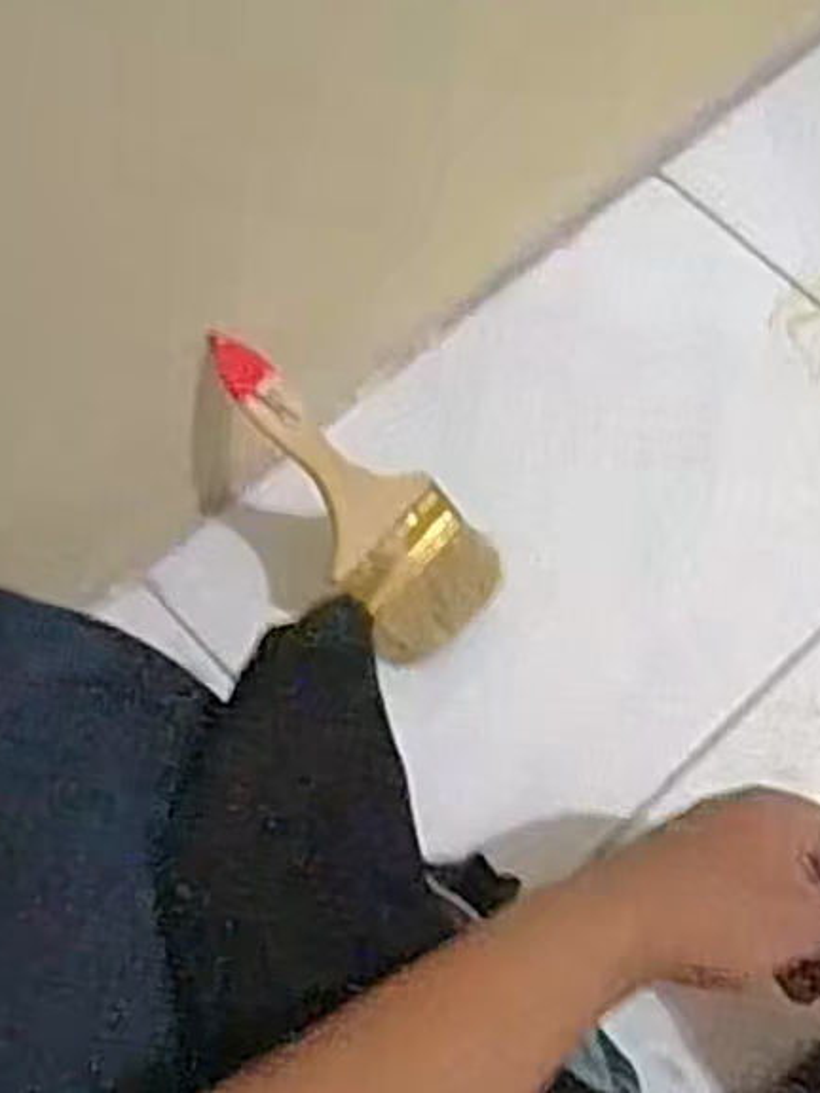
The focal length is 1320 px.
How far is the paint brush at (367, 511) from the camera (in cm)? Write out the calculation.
Edges: (219, 330), (431, 657)
Real size parallel to the image plane ~ 17.8 cm
Size in pixels = sqrt((431 - 219)**2 + (657 - 330)**2) = 390 px
Distance from the camera = focal length * real size / size in pixels = 1320 * 17.8 / 390 = 60.2 cm
